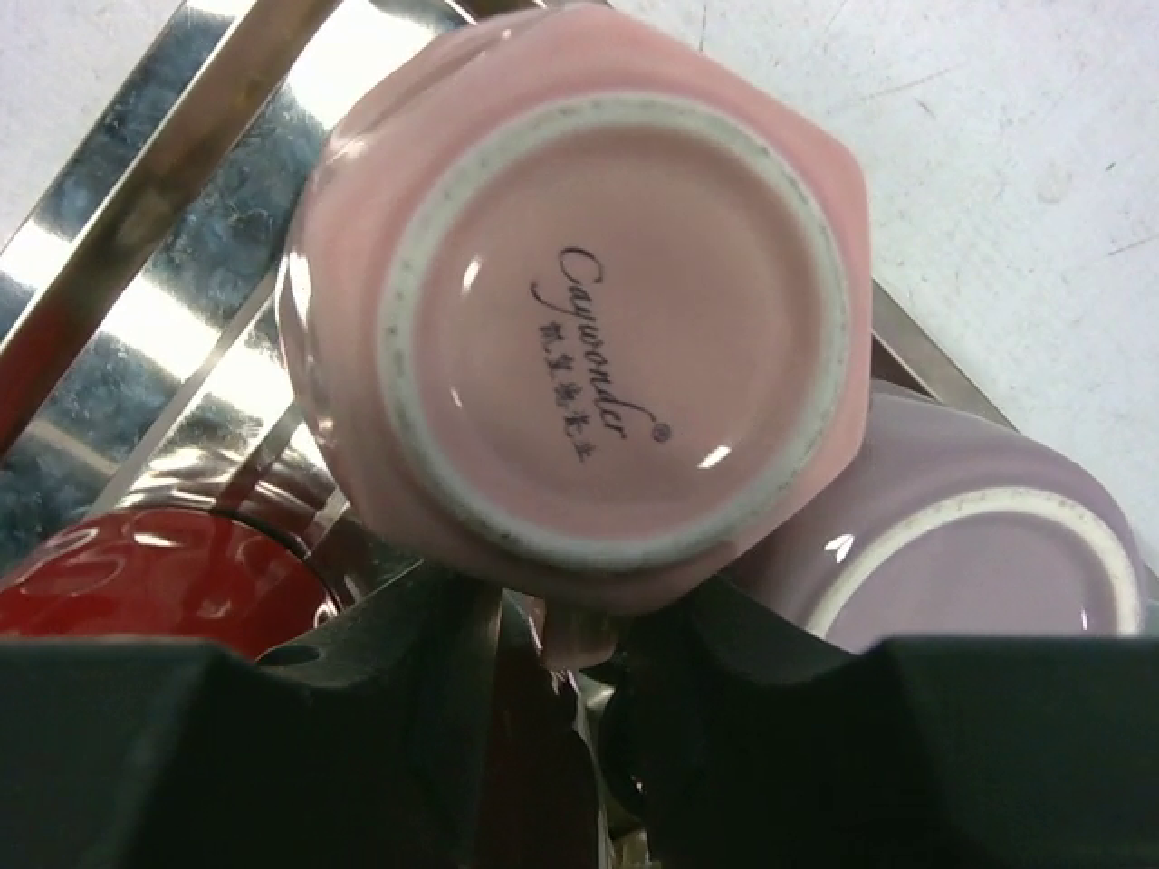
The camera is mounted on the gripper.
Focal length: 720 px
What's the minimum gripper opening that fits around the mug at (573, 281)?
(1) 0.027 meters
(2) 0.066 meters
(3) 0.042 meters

(2)

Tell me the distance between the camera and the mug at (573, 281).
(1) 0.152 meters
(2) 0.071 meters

(2)

